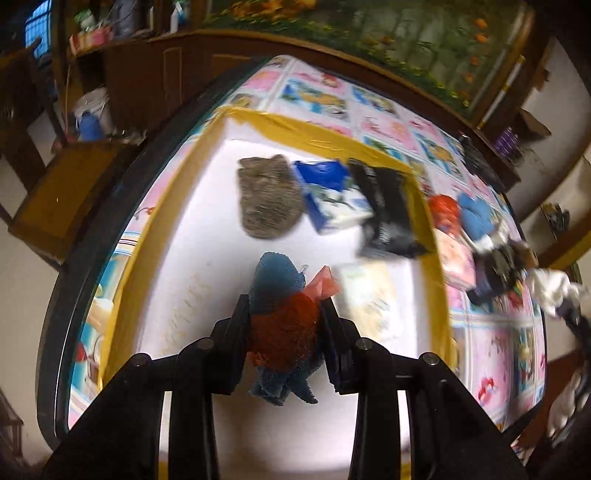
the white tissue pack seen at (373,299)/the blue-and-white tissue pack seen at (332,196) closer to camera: the white tissue pack
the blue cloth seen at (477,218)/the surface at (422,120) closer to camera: the blue cloth seen at (477,218)
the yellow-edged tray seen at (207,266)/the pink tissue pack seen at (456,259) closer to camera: the yellow-edged tray
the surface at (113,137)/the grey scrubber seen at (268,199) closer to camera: the grey scrubber seen at (268,199)
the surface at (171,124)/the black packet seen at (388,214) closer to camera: the black packet seen at (388,214)
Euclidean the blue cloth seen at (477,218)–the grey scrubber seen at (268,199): 0.268 m
